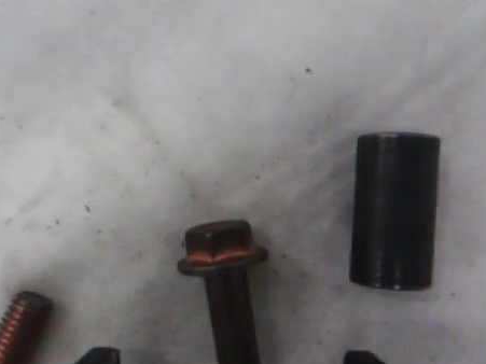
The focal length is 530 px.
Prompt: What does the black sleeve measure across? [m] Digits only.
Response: 0.017

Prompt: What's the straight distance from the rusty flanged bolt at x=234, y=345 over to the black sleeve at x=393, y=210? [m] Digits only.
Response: 0.046

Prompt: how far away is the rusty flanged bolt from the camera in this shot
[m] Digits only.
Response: 0.119

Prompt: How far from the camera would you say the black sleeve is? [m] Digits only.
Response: 0.114

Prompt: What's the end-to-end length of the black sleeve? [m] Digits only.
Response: 0.034

